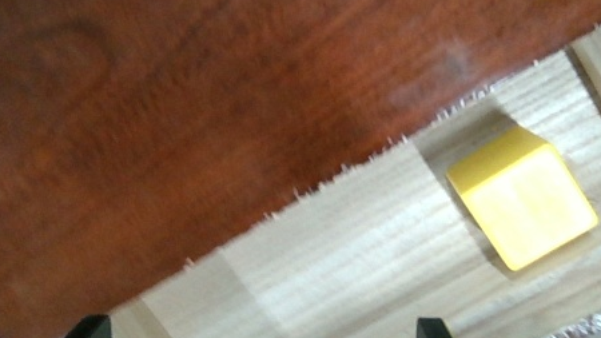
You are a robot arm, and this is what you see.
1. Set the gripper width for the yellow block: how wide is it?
Around 4.9 centimetres, I'd say.
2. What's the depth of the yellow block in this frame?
25.0 centimetres, roughly.
